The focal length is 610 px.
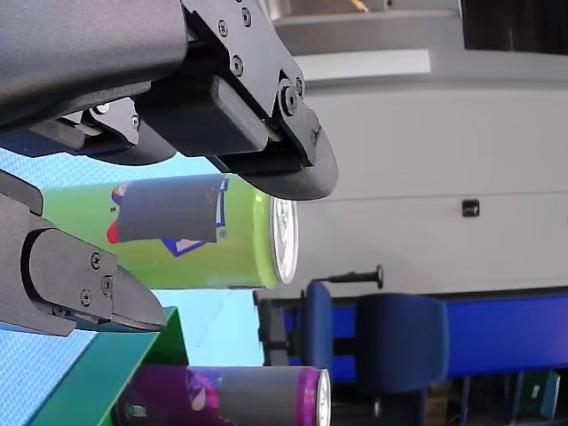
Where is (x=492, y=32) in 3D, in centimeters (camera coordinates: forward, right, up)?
(236.9, 116.0, 97.4)

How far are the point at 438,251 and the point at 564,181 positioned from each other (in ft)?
2.44

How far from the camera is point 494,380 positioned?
293.1cm

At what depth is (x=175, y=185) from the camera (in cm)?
27.9

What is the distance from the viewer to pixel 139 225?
0.894ft

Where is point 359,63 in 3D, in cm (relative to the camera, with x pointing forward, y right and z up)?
(263.6, 55.0, 83.4)

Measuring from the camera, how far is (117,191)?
11.26 inches

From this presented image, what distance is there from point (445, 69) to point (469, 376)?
5.169ft

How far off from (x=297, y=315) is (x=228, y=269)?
7.575 ft

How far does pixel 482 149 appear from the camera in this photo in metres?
2.51

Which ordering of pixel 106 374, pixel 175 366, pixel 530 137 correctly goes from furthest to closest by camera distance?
1. pixel 530 137
2. pixel 175 366
3. pixel 106 374

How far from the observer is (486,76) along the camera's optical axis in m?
2.50

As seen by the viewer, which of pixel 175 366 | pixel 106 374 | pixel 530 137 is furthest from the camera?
pixel 530 137

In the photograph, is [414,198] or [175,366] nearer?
[175,366]

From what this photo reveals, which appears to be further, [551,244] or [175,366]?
[551,244]

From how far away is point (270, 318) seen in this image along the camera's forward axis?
108.63 inches

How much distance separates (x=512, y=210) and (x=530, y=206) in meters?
0.10

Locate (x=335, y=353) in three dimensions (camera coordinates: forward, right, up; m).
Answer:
(2.656, 0.426, -0.501)

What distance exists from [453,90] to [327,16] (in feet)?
2.19

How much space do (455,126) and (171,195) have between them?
2.50 metres

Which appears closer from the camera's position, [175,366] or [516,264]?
[175,366]

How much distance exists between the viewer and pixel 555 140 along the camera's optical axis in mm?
2408

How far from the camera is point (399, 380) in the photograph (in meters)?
2.40
